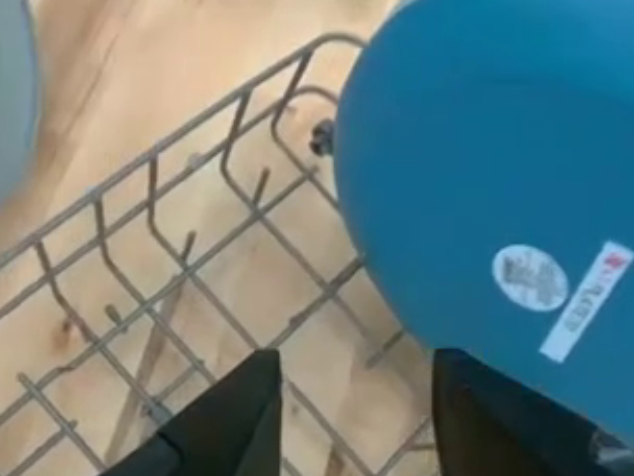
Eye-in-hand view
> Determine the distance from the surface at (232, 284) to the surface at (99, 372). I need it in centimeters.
About 10.3 cm.
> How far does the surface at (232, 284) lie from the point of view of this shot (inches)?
It's 17.8 in away.
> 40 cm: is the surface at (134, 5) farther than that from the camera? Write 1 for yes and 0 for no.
1
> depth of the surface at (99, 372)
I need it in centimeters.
It's roughly 41.1 cm from the lens.
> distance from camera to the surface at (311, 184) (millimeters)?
About 496 mm from the camera.
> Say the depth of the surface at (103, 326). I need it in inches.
I'd estimate 16.6 in.
